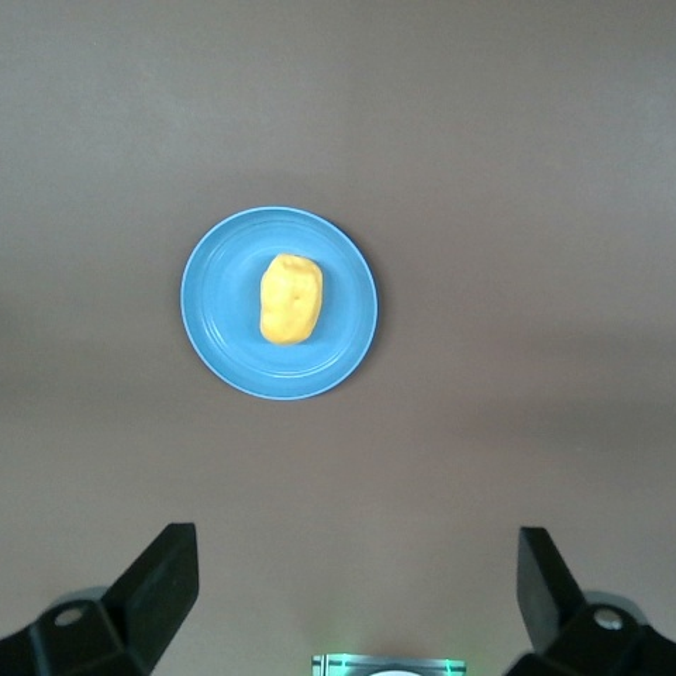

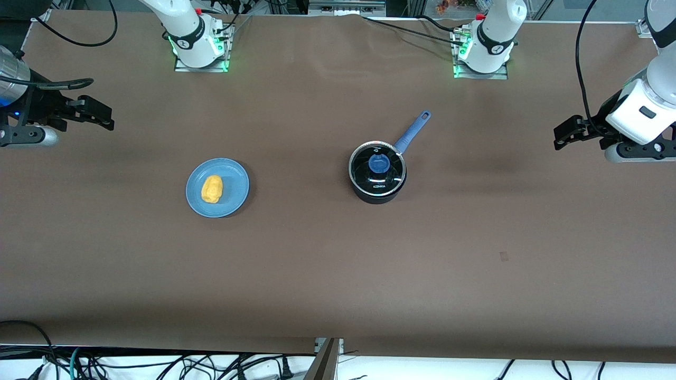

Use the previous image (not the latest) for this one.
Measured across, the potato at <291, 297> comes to 6 centimetres.
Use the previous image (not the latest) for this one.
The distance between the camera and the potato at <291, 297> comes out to 52 centimetres.
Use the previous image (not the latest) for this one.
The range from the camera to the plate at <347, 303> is 57 centimetres.
